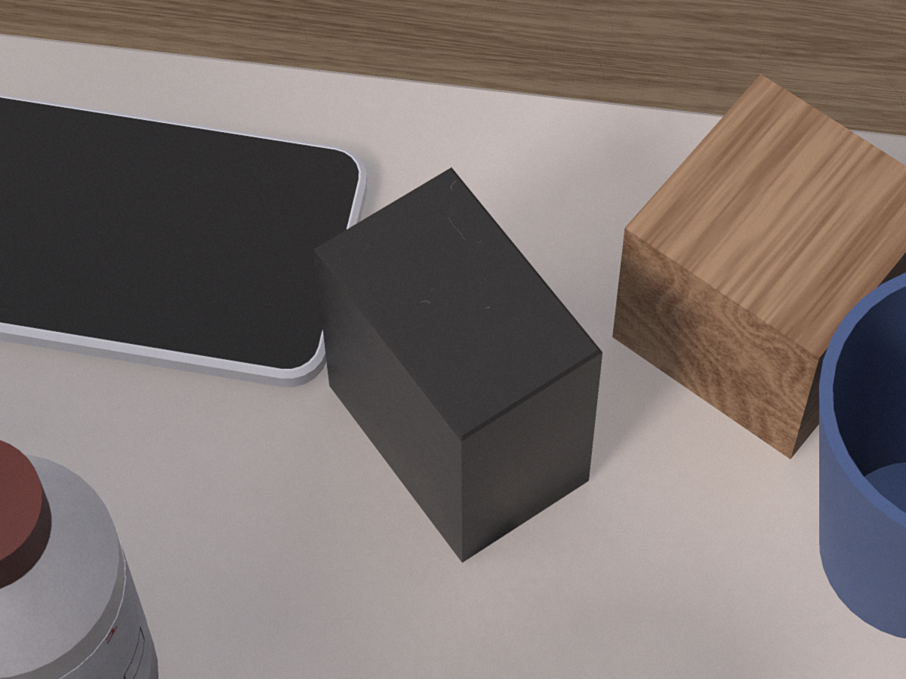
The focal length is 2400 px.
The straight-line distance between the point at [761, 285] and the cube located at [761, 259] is 0.7 cm.
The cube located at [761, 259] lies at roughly 57.6 cm from the camera.
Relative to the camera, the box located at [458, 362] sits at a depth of 54.5 cm.
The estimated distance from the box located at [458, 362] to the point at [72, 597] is 10.3 cm.
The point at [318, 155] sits 64.7 cm from the camera.
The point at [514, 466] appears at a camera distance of 57.0 cm.
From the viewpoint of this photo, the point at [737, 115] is 59.5 cm away.
